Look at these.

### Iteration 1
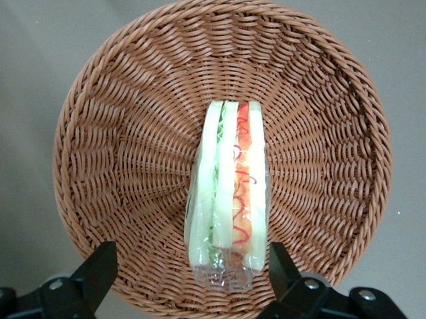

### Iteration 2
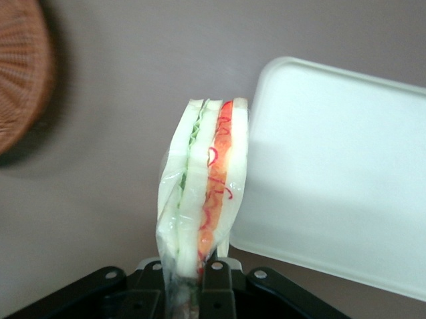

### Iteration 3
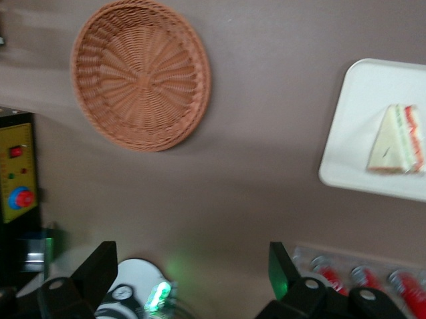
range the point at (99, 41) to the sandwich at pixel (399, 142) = 656 millimeters
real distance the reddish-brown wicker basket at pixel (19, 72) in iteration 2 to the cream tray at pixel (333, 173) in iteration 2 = 452 millimeters
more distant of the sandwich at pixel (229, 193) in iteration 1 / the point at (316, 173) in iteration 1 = the point at (316, 173) in iteration 1
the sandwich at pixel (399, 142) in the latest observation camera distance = 535 millimeters
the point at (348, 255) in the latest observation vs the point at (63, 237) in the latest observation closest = the point at (348, 255) in the latest observation
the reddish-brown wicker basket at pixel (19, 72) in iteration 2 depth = 360 millimeters
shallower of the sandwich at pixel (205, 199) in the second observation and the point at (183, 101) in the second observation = the sandwich at pixel (205, 199) in the second observation
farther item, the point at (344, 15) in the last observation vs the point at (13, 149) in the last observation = the point at (13, 149) in the last observation
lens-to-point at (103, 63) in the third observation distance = 563 millimeters
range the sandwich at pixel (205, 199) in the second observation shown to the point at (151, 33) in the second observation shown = 297 millimeters
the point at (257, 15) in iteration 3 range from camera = 505 millimeters
